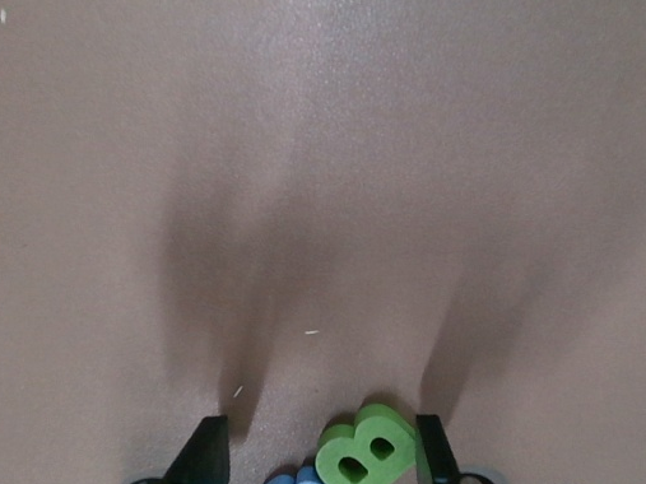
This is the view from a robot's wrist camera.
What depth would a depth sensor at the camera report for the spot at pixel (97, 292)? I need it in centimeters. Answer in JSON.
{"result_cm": 15.9}
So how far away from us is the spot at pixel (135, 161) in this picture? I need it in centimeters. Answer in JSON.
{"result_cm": 15.3}
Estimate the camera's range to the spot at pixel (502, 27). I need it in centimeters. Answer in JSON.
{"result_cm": 14.2}
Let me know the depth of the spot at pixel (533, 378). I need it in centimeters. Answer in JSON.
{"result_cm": 15.7}
